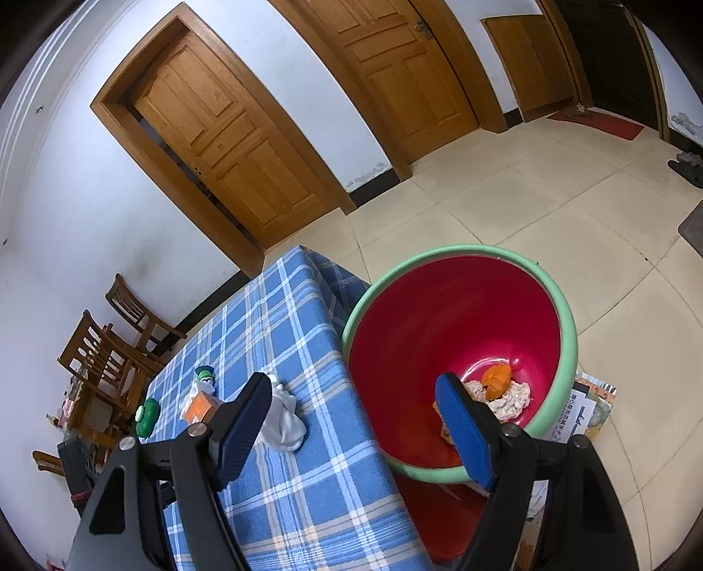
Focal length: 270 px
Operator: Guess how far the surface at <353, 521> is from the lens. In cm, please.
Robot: 14.8 cm.
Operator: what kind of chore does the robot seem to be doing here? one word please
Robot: tidying
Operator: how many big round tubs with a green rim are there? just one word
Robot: one
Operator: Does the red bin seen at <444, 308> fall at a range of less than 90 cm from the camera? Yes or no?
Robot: Yes.
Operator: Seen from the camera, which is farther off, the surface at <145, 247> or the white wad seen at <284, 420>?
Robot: The surface at <145, 247>.
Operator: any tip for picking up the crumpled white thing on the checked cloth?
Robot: pinch it gently from above
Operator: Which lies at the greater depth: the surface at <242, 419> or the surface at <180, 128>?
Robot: The surface at <180, 128>.
